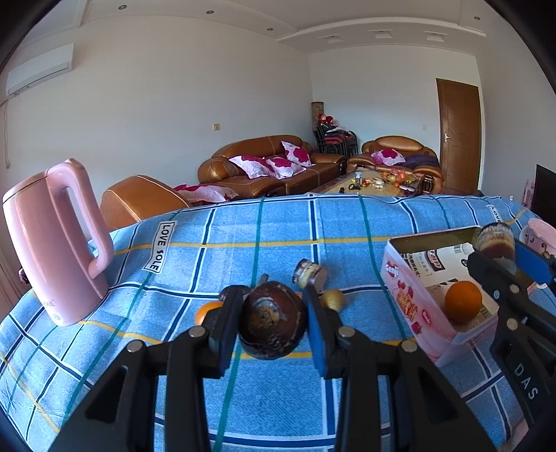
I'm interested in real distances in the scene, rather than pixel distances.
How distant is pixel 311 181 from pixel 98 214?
237.8 cm

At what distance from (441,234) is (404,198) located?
4.12 inches

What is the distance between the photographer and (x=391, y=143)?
115.20 inches

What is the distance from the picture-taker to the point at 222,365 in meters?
0.067

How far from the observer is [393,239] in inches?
8.79

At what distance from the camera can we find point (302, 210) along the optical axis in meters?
0.309

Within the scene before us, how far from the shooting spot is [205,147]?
2317 millimetres

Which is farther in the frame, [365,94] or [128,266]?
[365,94]

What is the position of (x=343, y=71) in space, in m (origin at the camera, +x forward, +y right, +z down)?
(3.075, 1.407, -3.275)

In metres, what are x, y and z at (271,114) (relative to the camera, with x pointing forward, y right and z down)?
(2.988, 0.001, -1.962)

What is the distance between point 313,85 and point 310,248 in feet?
15.270

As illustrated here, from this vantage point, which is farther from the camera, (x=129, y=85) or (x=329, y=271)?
(x=129, y=85)

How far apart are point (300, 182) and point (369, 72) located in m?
3.000

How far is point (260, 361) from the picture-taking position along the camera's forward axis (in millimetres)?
160

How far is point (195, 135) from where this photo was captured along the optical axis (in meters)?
2.168

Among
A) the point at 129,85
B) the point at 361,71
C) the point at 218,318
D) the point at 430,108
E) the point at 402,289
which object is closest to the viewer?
the point at 218,318

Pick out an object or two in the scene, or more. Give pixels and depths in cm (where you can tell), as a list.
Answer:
- dark brown round fruit [272,321]: 9.5 cm
- orange [464,306]
- pink kettle [51,239]

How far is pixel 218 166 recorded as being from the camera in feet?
7.212
